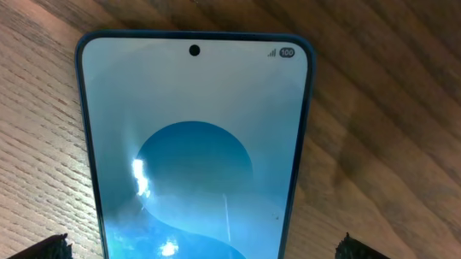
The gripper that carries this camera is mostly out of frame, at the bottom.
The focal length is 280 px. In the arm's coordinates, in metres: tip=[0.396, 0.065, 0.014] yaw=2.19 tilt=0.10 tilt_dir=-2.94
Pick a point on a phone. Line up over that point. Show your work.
Phone: at (195, 171)
Spot straight below the gripper: (200, 225)
Error right in the image ≈ -0.002 m
Error up in the image ≈ 0.023 m
Image right, in the arm's axes = (cos(yaw), sin(yaw)) = (cos(2.19), sin(2.19)) = (-0.580, 0.814)
Image up, in the arm's axes = (-sin(yaw), cos(yaw)) = (-0.814, -0.580)
Move = error right × image right + error up × image up = -0.002 × (-0.580, 0.814) + 0.023 × (-0.814, -0.580) = (-0.018, -0.015) m
New position = tip + move = (0.396, 0.065) + (-0.018, -0.015) = (0.378, 0.050) m
Distance to move = √((-0.018)² + (-0.015)²) = 0.023 m
Lined up already (within 0.02 m)? 0.023 ≥ 0.02, so no
